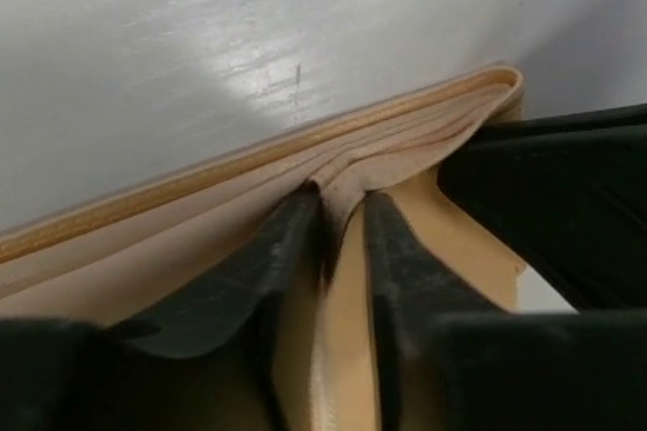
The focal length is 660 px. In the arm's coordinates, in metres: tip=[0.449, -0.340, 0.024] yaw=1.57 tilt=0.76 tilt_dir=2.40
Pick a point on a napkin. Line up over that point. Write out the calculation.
Napkin: at (161, 204)
Going straight down, the gripper lands at: (336, 198)
Error right in the picture ≈ -0.038 m
Error up in the picture ≈ 0.007 m
Picture right, in the arm's axes = (cos(yaw), sin(yaw)) = (cos(1.57), sin(1.57)) = (0.001, 1.000)
Picture up, in the arm's axes = (-sin(yaw), cos(yaw)) = (-1.000, 0.001)
Move = error right × picture right + error up × picture up = -0.038 × (0.001, 1.000) + 0.007 × (-1.000, 0.001) = (-0.007, -0.038) m
Target = tip + move = (0.449, -0.340) + (-0.007, -0.038) = (0.442, -0.378) m
Length of the move = √((-0.007)² + (-0.038)²) = 0.039 m
Already lined up (within 0.02 m)? 0.039 ≥ 0.02, so no
